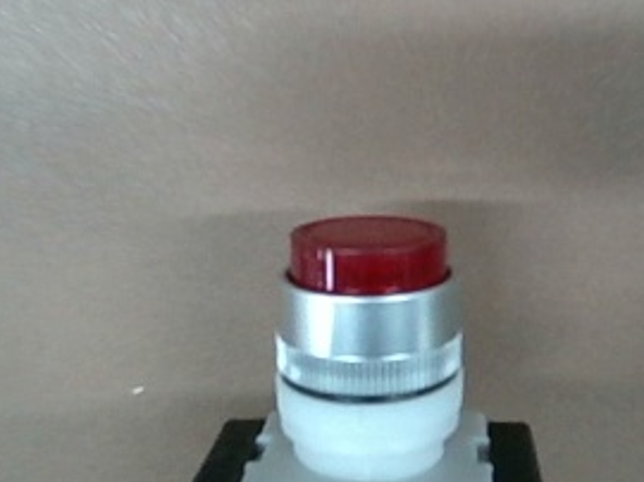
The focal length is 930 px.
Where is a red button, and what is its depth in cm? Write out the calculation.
Position in the image: (354, 254)
Opposite edges: (292, 256), (444, 256)
Size in pixels = 444 − 292 = 152 px
Physical size ≈ 2.2 cm
Distance from the camera = focal length × physical size / size in pixels = 930 × 2.2 / 152 = 13.5 cm
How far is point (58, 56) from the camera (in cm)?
16.8
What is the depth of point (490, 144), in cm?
17.3
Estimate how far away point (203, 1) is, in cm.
16.8
